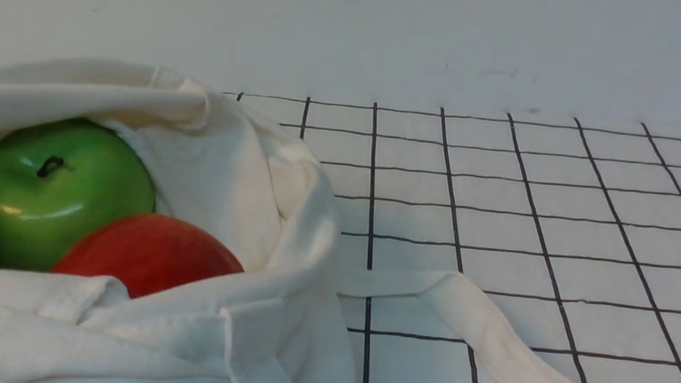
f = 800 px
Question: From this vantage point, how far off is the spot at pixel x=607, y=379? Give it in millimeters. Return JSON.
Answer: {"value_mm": 366}

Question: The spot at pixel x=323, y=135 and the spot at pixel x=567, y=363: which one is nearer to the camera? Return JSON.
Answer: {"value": "spot at pixel x=567, y=363"}

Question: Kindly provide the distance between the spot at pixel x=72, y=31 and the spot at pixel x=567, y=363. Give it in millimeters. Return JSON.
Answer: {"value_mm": 395}

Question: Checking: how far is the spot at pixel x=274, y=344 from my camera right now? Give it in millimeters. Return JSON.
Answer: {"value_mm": 281}

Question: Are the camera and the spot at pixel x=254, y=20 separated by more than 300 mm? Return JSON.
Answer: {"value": true}

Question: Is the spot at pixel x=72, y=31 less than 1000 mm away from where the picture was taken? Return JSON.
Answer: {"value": true}

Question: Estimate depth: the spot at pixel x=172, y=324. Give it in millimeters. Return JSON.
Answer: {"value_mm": 252}

